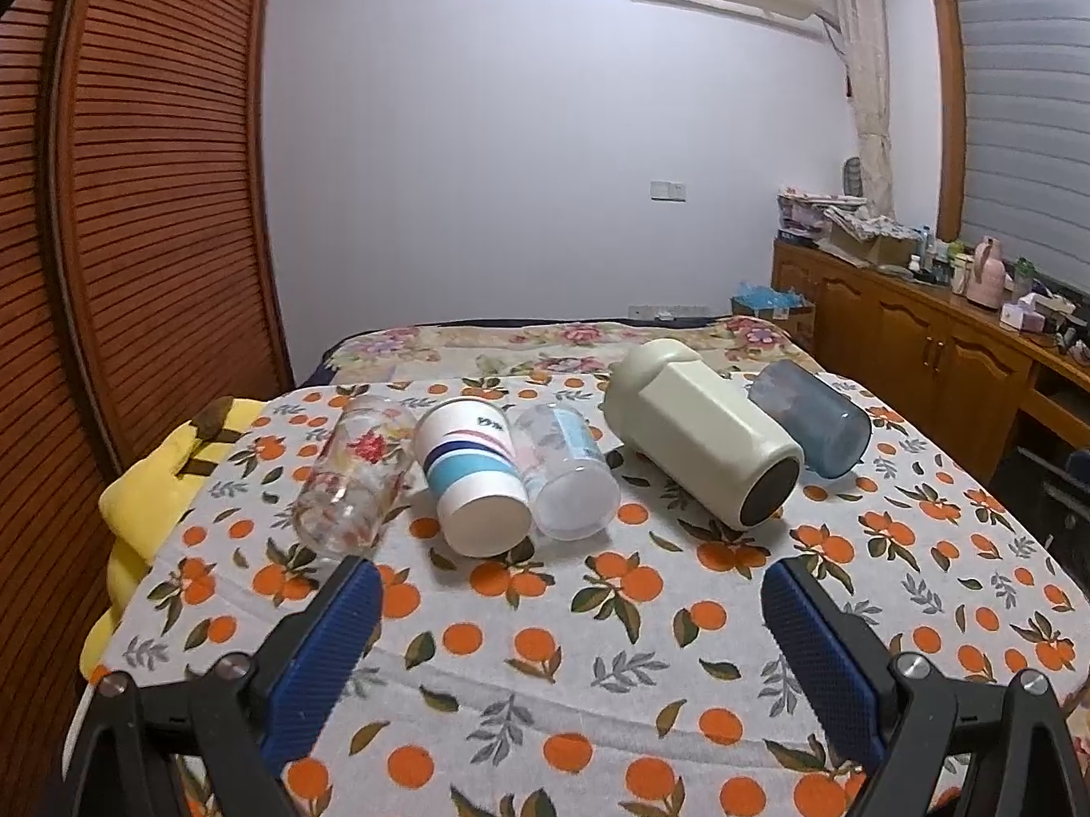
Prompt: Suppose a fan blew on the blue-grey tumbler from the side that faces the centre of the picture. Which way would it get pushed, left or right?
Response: Right

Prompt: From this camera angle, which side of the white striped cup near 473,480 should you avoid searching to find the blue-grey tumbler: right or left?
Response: Left

